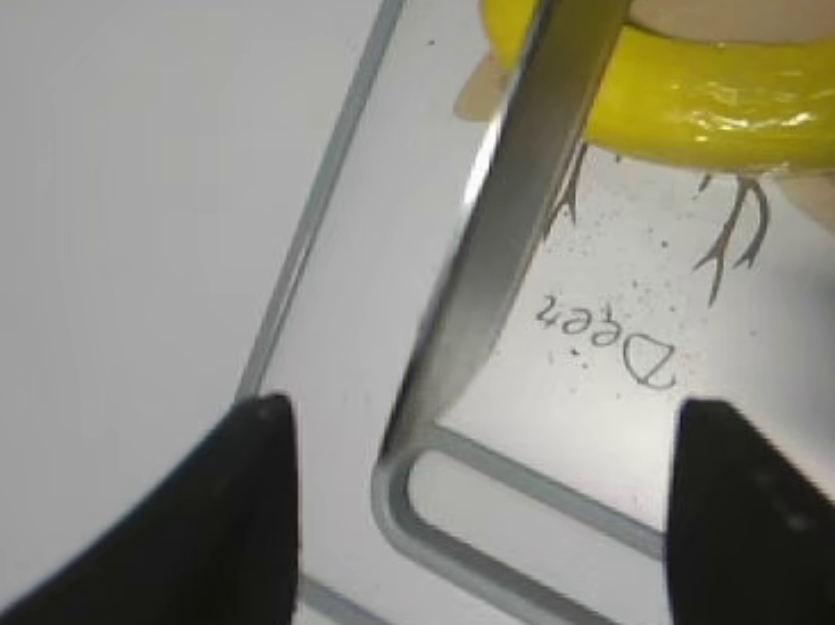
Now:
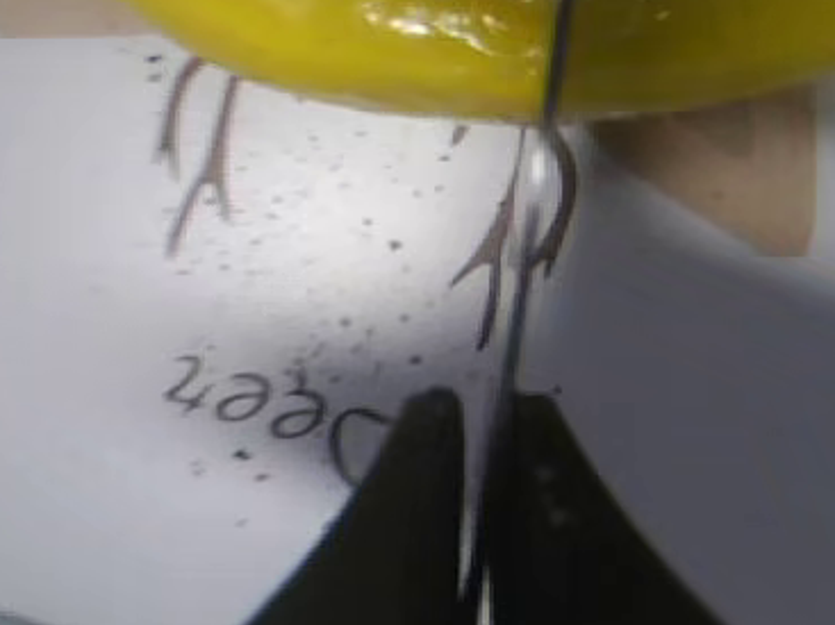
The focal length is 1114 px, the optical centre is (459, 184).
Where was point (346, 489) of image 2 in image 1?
[630, 378]
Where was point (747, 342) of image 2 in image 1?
out of view
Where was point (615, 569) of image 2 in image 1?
on the gripper
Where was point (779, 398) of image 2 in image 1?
out of view
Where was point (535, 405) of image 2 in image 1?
on the gripper
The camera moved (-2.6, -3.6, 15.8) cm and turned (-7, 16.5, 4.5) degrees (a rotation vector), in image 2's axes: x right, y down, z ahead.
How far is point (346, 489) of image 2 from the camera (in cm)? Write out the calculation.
Match in image 1: (630, 378)
Lens distortion: small
Without the rotation = (630, 378) rotated by (7, -16.5, -4.5) degrees = (316, 238)
Disparity in y = 238 - 489 = -251 px
Pixels from centre = 238 - 184 = 54 px
Depth = (focal length * move down - pixels from centre * move ahead) / disparity = (1114 * (-3.6) - 54 * 15.8) / (-251) = (-4010.4 - 853.2) / (-251) = -4863.6 / (-251) = 19.4 cm
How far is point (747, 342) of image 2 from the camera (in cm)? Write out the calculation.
Match in image 1: out of view, so can't triangulate
Depth: about 18.3 cm
